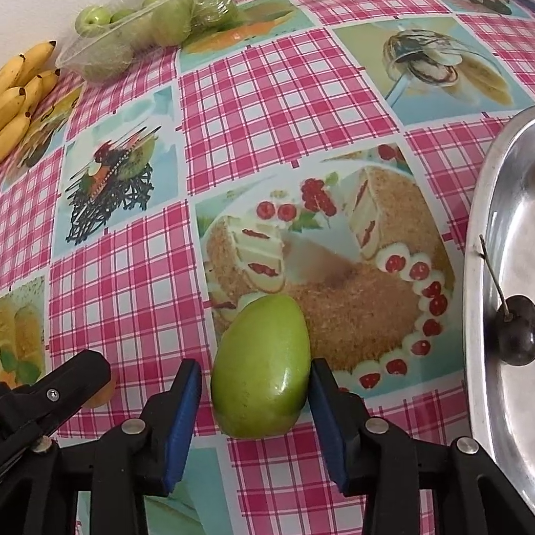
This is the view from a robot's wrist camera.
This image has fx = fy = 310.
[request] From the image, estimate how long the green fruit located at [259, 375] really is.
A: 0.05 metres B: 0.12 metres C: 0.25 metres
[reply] A
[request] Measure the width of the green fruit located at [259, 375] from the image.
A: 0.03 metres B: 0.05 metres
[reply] A
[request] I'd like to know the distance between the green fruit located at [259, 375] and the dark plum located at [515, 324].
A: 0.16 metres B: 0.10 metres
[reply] B
